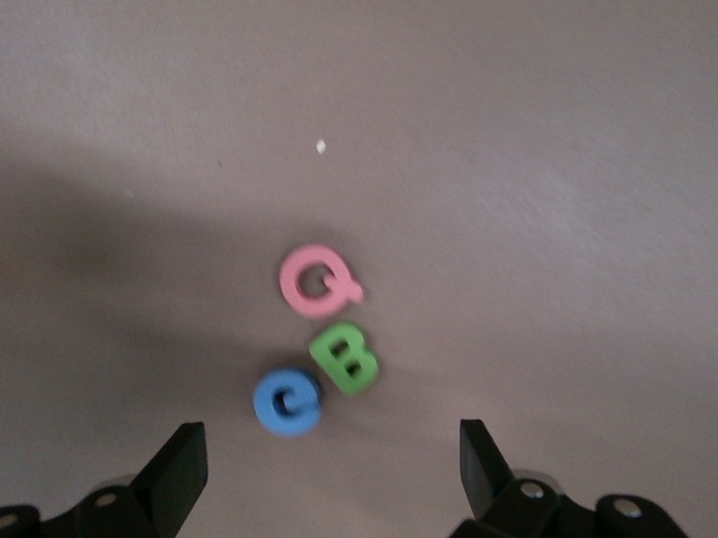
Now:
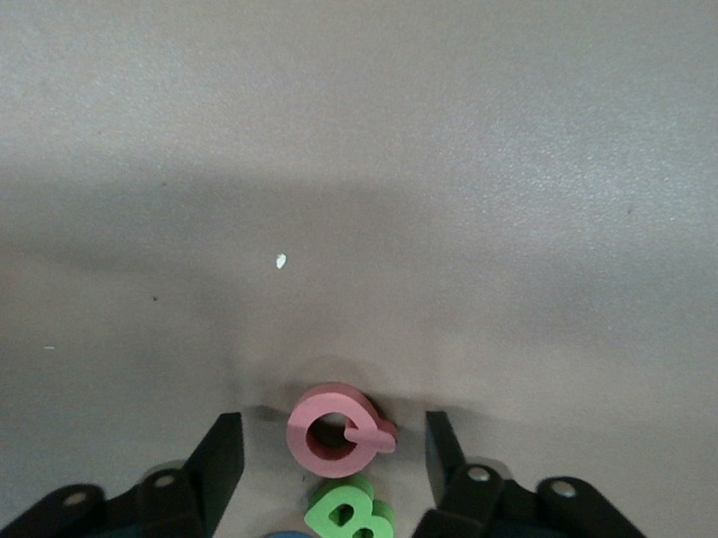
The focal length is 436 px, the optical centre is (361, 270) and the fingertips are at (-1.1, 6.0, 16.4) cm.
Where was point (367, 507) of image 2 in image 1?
[358, 341]
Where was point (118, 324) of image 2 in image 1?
[186, 181]
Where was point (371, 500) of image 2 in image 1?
[362, 335]
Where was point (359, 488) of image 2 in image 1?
[353, 324]
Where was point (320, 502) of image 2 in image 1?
[321, 335]
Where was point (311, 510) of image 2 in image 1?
[314, 341]
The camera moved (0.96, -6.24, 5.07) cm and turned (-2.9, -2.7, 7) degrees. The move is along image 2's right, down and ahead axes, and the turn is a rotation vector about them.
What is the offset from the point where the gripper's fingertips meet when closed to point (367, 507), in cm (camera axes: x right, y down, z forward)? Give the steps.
In image 1: (358, 341)
Lens distortion: small
Corrected for the turn = (358, 341) rotated by (2.9, 2.7, -7) degrees = (386, 317)
Parallax in y = 317 − 507 = -190 px
Pixels from centre = 317 − 270 = 47 px
Depth = (focal length × move down − pixels from centre × move ahead) / parallax = (436 × (-6.24) − 47 × 5.07) / (-190) = (-2720.64 − 238.29) / (-190) = -2958.93 / (-190) = 15.6 cm
Right of the camera = (x − centre x) × depth / focal length = (367 − 361) × 15.6 / 436 = 0.2 cm
Down from the camera = (y − centre y) × depth / focal length = (507 − 270) × 15.6 / 436 = 8.5 cm
Offset = (right, down, depth) − fingertips = (0.2, 8.5, 15.6) − (-1.1, 6.0, 16.4) = (1.3, 2.5, -0.8) cm
Between the fingers? no
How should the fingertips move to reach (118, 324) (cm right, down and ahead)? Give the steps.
In image 1: (186, 181)
Lens distortion: small
Corrected for the turn = (186, 181) rotated by (2.9, 2.7, -7) degrees = (197, 180)
Parallax in y = 180 − 324 = -144 px
Pixels from centre = 180 − 270 = -90 px
Depth = (focal length × move down − pixels from centre × move ahead) / parallax = (436 × (-6.24) − (-90) × 5.07) / (-144) = (-2720.64 − (-456.3)) / (-144) = -2264.34 / (-144) = 15.7 cm
Right of the camera ≈ -8.9 cm
Down from the camera ≈ 2.0 cm
Offset = (right, down, depth) − fingertips = (-8.9, 2.0, 15.7) − (-1.1, 6.0, 16.4) = (-7.8, -4.0, -0.7) cm
Between the fingers? no
